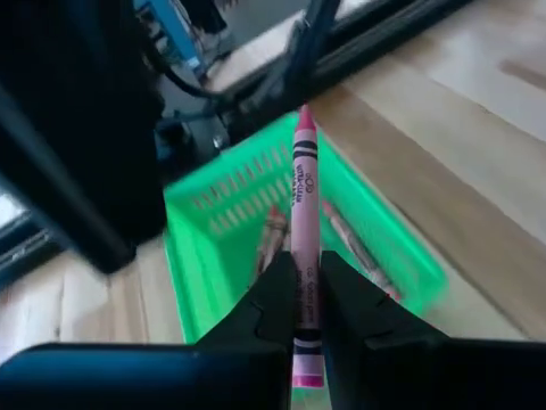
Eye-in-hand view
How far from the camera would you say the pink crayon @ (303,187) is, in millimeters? about 104 millimeters
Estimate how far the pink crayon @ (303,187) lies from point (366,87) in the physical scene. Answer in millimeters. about 263 millimeters
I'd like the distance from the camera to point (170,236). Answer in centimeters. about 22.2 centimeters
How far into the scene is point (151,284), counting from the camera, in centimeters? about 28.3 centimeters
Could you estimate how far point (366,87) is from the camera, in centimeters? about 33.4 centimeters
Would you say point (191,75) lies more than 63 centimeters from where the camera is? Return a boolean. false
